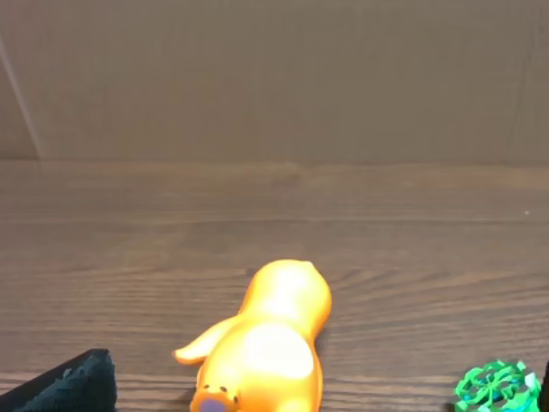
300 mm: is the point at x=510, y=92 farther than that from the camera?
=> Yes
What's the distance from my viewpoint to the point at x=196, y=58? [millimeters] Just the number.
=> 564
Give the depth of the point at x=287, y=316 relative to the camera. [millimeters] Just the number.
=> 265
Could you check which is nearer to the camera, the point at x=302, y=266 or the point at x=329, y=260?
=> point at x=302, y=266
